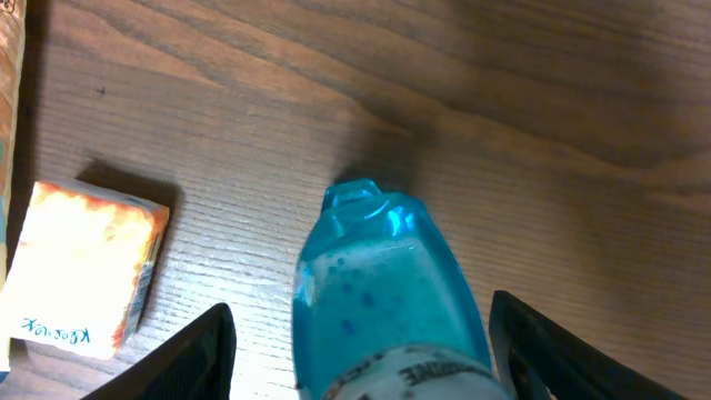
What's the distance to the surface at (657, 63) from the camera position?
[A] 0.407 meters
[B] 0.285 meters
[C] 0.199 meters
C
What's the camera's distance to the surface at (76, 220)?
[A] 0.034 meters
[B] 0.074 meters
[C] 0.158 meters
C
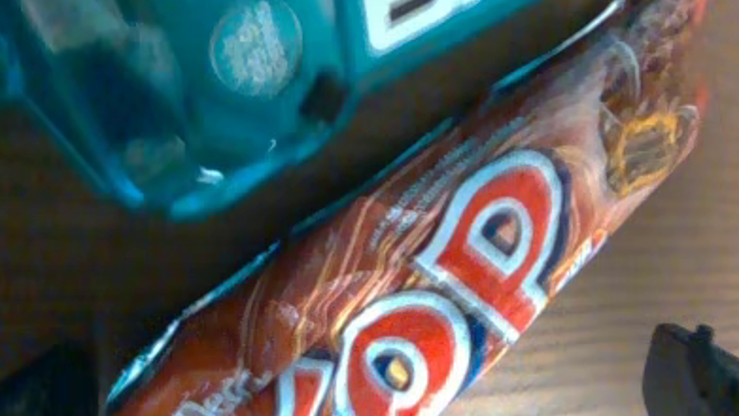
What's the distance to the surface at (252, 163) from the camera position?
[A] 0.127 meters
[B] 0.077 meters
B
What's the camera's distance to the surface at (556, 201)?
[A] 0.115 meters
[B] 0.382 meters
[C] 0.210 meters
A
